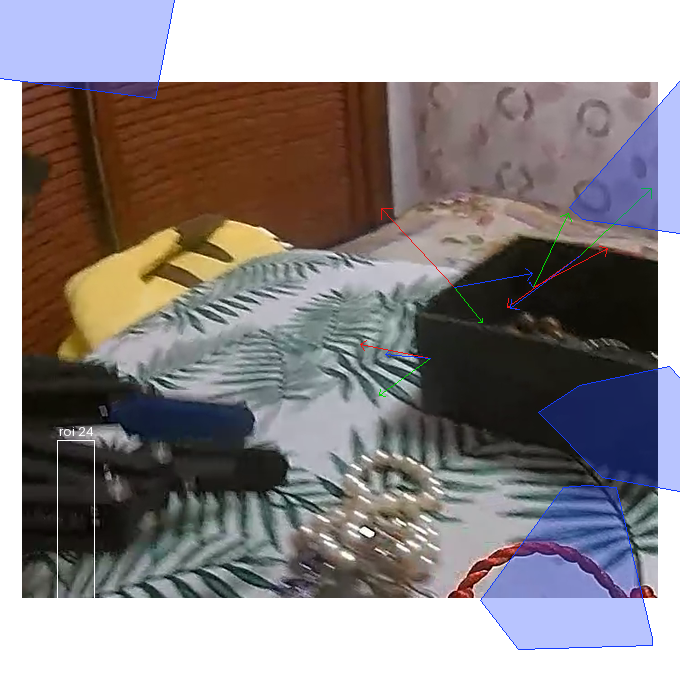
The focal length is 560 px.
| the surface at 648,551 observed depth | 0.18 m |
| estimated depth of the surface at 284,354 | 0.36 m |
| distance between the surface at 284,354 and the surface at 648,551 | 0.25 m |
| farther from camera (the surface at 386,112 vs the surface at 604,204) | The surface at 386,112 |
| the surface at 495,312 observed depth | 0.32 m |
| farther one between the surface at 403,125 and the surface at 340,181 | The surface at 403,125 |
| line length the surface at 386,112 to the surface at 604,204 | 0.98 m |
